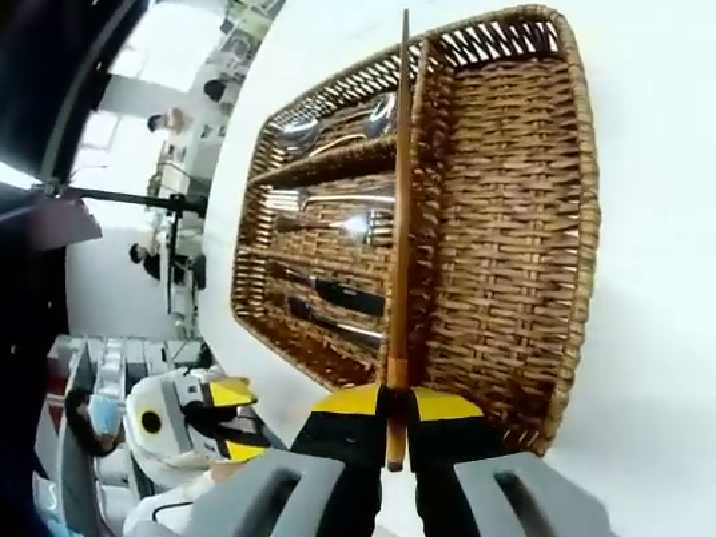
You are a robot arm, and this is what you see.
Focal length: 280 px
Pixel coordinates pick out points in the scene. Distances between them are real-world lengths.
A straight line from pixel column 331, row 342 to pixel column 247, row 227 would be 18.2 cm long.
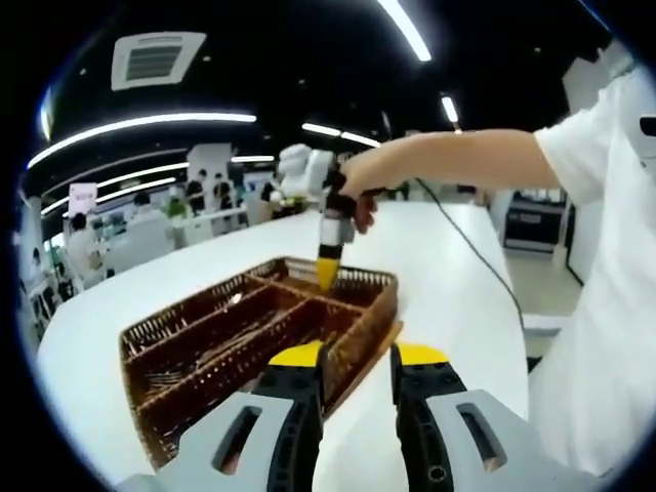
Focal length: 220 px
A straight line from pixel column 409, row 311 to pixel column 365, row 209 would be 16.0 cm long.
